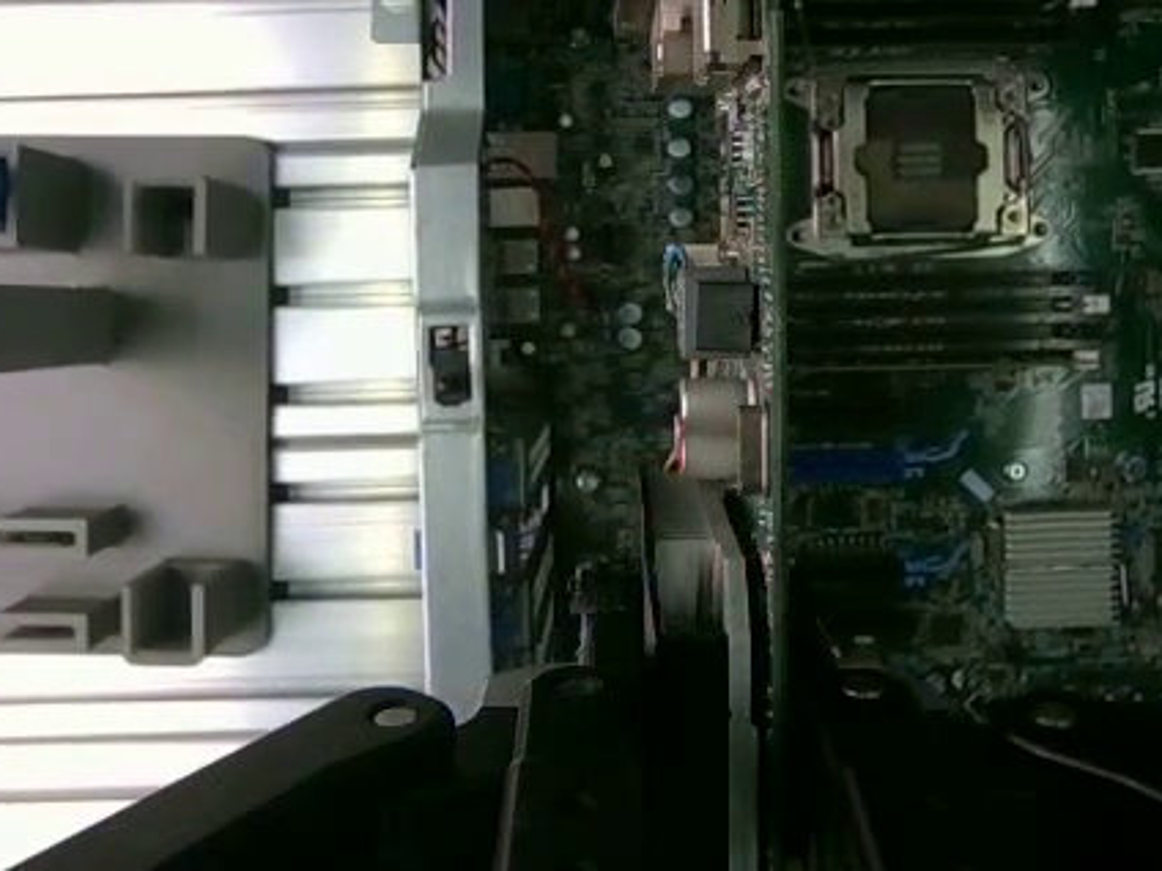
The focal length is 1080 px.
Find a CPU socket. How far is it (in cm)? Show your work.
Position in the image: (919, 146)
Opposite edges: (813, 160), (1030, 156)
Size in the image = √((1030 - 813)² + (160 - 156)²) = 217 px
Physical size ≈ 8.4 cm
Depth = focal length · physical size / size in the image = 1080 · 8.4 / 217 = 41.8 cm
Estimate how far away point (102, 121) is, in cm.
43.6
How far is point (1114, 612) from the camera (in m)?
0.412
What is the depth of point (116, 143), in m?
0.431
